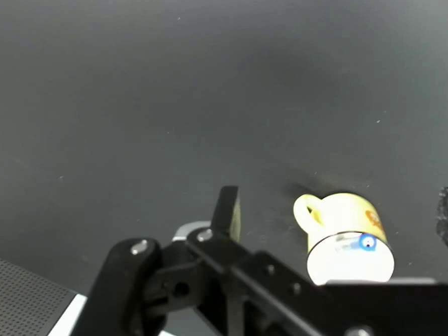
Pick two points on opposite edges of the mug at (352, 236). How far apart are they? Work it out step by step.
True size: about 9.0 cm
Edge pixels: (307, 239), (385, 235)
Size in the image = sqrt((385 - 307)^2 + (239 - 235)^2) = 78 px
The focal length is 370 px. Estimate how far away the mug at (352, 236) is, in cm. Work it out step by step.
Depth = focal length * true size / size in the image = 370 * 9.0 / 78 = 42.7 cm
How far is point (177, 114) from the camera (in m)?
0.433
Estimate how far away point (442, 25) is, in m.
0.364
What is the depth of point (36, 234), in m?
0.539
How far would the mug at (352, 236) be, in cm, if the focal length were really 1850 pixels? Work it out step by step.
Depth = focal length * true size / size in the image = 1850 * 9.0 / 78 = 213.5 cm
